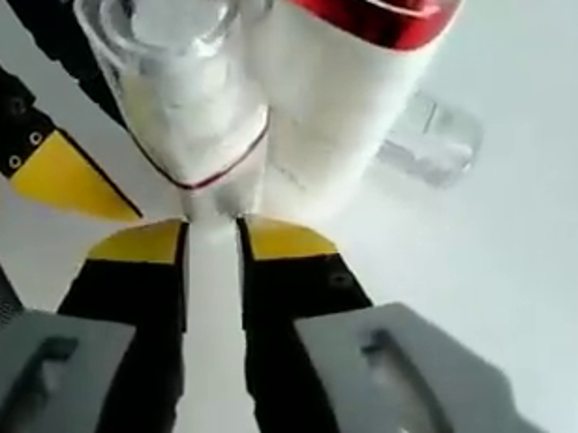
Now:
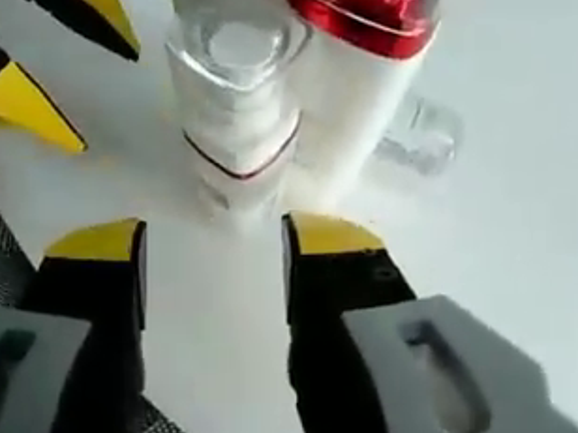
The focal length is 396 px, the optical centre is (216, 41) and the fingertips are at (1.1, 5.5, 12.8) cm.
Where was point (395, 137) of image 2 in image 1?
[402, 142]
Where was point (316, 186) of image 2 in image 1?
[302, 198]
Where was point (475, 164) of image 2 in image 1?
[492, 175]
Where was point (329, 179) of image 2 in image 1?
[319, 189]
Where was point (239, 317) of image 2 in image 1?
[202, 333]
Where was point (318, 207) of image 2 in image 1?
[296, 218]
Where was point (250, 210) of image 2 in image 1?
[213, 228]
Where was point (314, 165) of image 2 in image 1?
[300, 175]
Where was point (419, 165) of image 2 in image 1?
[429, 177]
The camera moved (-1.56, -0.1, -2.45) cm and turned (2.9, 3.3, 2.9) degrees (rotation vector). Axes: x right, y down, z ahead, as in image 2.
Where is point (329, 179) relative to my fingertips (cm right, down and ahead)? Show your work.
Match in image 1: (319, 189)
Lens distortion: too large to triangulate
Estimated depth ≈ 13.9 cm
Right of the camera ≈ 4.3 cm
Down from the camera ≈ 5.2 cm
From the fingertips = (right, down, depth) - fingertips = (4.3, 5.2, 13.9) - (1.1, 5.5, 12.8) = (3.2, -0.3, 1.1) cm
Between the fingers? maybe
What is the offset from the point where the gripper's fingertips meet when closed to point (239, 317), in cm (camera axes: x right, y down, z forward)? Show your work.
Match in image 1: (202, 333)
Lens distortion: too large to triangulate
Estimated depth ≈ 13.9 cm
Right of the camera ≈ 1.0 cm
Down from the camera ≈ 11.9 cm
From the fingertips = (right, down, depth) - fingertips = (1.0, 11.9, 13.9) - (1.1, 5.5, 12.8) = (-0.1, 6.4, 1.1) cm
Between the fingers? no
